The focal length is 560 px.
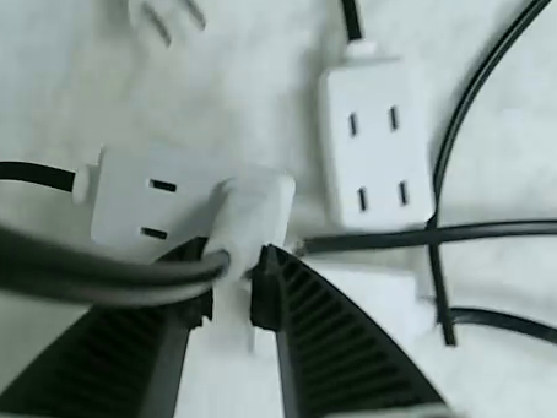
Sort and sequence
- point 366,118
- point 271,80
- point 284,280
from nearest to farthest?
point 284,280, point 366,118, point 271,80

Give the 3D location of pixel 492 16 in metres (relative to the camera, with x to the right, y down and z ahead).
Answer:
(0.069, -0.062, 0.183)

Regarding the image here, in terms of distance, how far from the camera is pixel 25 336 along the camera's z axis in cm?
19.6

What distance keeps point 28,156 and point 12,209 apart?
0.79 inches

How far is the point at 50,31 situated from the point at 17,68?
18 millimetres

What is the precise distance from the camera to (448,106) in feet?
0.603

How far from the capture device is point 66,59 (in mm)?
200

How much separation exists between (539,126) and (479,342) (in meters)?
0.073

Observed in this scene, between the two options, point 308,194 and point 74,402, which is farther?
point 308,194

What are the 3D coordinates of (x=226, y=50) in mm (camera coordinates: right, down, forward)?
(-19, -57, 196)

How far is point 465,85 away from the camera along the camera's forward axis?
184 mm

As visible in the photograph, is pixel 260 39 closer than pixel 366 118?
No

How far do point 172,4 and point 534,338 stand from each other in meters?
0.164

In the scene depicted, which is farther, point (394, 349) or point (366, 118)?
point (366, 118)

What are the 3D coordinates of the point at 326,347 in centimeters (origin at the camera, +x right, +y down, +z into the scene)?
(0.8, 2.4, 10.1)

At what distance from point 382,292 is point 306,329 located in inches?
2.94

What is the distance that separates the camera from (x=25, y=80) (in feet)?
0.657

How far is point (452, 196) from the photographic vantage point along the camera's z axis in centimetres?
18.7

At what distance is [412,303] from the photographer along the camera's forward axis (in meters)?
0.180

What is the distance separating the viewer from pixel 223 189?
5.74 inches

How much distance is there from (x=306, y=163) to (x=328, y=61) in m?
0.036

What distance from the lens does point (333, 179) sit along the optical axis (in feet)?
0.554

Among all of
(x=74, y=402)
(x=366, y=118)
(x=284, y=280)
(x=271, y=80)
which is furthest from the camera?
(x=271, y=80)
